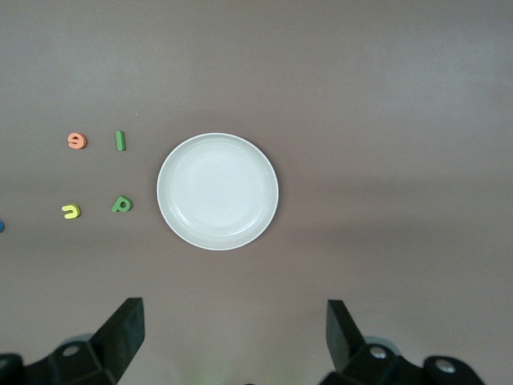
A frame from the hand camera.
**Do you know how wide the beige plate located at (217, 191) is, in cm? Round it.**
The beige plate located at (217, 191): about 20 centimeters.

